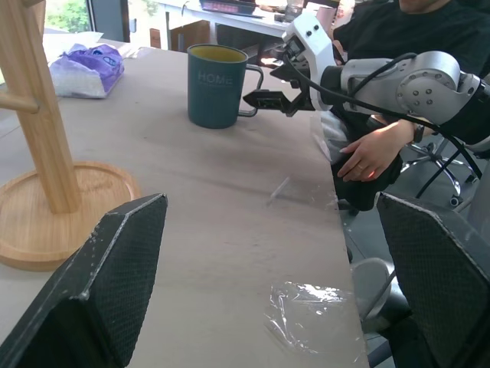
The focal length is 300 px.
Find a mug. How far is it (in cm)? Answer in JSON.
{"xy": [217, 85], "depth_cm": 38.0}
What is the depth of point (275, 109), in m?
0.436
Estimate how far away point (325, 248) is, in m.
0.281
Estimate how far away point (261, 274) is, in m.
0.247
